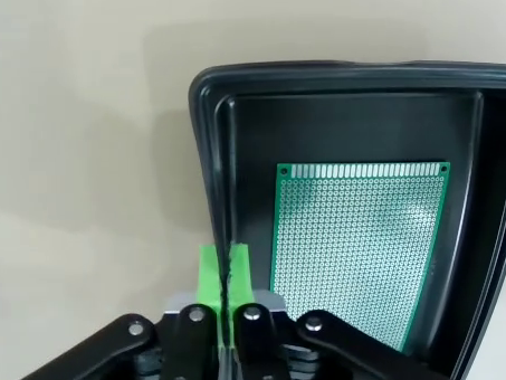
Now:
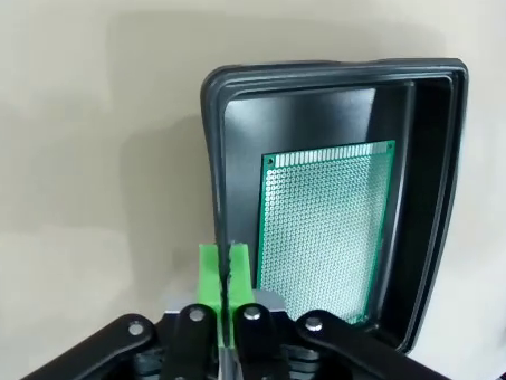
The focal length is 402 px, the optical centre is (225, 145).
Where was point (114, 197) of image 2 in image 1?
[89, 156]
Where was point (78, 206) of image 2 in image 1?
[54, 162]
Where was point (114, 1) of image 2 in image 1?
out of view
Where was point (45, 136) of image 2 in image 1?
[24, 87]
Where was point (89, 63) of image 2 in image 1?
[69, 14]
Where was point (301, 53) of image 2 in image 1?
[305, 9]
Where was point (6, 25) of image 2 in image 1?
out of view
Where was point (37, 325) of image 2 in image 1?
[15, 282]
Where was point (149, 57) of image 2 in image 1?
[128, 8]
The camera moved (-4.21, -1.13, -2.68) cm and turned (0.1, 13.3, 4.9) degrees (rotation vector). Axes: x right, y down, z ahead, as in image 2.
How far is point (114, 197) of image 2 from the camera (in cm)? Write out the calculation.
In image 1: (89, 156)
Lens distortion: too large to triangulate
Depth by eye ≈ 16.8 cm
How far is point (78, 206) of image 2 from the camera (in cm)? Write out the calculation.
In image 1: (54, 162)
Lens distortion: too large to triangulate
Depth by eye ≈ 16.4 cm
